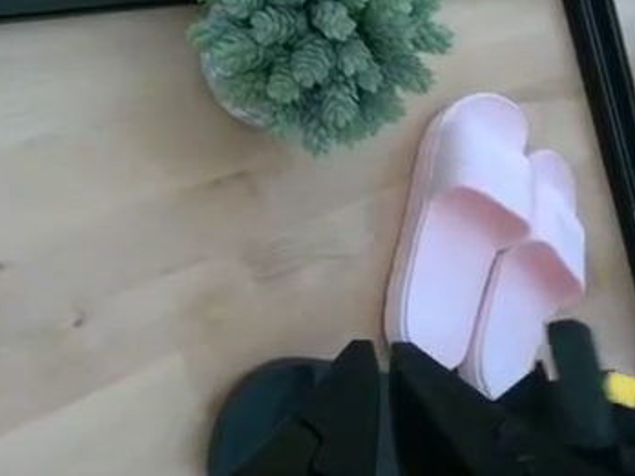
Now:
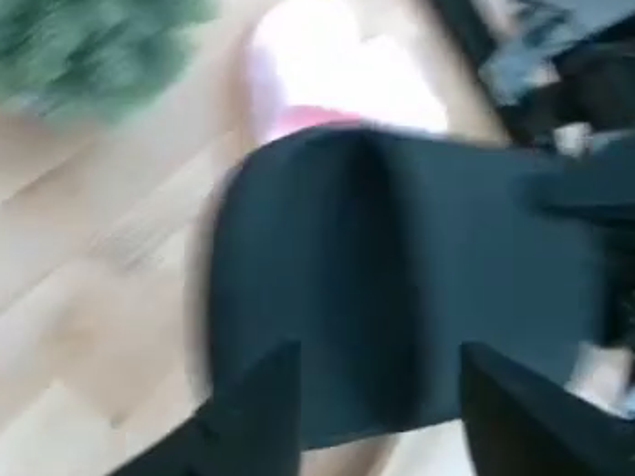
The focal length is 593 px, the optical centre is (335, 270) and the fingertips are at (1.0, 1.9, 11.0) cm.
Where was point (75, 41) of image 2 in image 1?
[320, 76]
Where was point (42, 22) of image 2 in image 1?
[301, 54]
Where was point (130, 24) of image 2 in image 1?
[361, 77]
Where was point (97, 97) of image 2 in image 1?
[309, 127]
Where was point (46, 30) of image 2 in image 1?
[302, 60]
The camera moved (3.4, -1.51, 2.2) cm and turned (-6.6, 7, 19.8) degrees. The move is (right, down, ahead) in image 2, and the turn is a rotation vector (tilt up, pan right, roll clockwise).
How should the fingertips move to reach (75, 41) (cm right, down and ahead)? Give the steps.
In image 1: (320, 76)
Lens distortion: small
Corrected for the turn = (320, 76) rotated by (6.6, -7, -19.8) degrees = (164, 25)
Parallax in x = 164 - 75 = 89 px
Pixels from centre = 164 - 335 = -171 px
Depth = (focal length × move right - pixels from centre × move ahead) / parallax = (593 × 3.4 - (-171) × 2.2) / 89 = (2016.2 - (-376.2)) / 89 = 2392.4 / 89 = 26.9 cm
Right of the camera ≈ -11.9 cm
Down from the camera ≈ -10.6 cm
Offset = (right, down, depth) - fingertips = (-11.9, -10.6, 26.9) - (1.0, 1.9, 11.0) = (-12.9, -12.5, 15.9) cm
Would closing now pinch that exact spot? no
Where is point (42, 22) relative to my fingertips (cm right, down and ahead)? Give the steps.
In image 1: (301, 54)
Lens distortion: small
Corrected for the turn = (301, 54) rotated by (6.6, -7, -19.8) degrees = (136, 8)
Parallax in x = 136 - 42 = 94 px
Pixels from centre = 136 - 335 = -199 px
Depth = (focal length × move right - pixels from centre × move ahead) / parallax = (593 × 3.4 - (-199) × 2.2) / 94 = (2016.2 - (-437.8)) / 94 = 2454 / 94 = 26.1 cm
Right of the camera ≈ -13.1 cm
Down from the camera ≈ -11.1 cm
Offset = (right, down, depth) - fingertips = (-13.1, -11.1, 26.1) - (1.0, 1.9, 11.0) = (-14.1, -13.0, 15.1) cm
Would closing now pinch that exact spot? no
